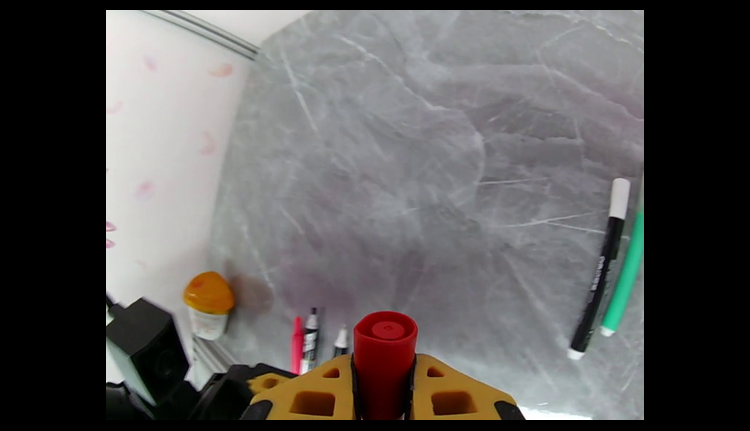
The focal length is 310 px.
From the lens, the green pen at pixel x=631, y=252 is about 17 centimeters away.
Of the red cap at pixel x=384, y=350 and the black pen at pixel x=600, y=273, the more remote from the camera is the black pen.
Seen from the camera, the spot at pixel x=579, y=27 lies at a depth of 21 centimeters.
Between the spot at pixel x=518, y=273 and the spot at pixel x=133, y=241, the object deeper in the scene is the spot at pixel x=133, y=241.
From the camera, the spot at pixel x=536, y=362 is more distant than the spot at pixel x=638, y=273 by 4 centimeters.
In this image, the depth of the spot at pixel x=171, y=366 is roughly 12 centimeters.
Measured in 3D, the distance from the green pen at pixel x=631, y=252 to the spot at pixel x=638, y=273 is 2 centimeters.
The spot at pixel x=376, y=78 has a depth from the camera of 37 centimeters.
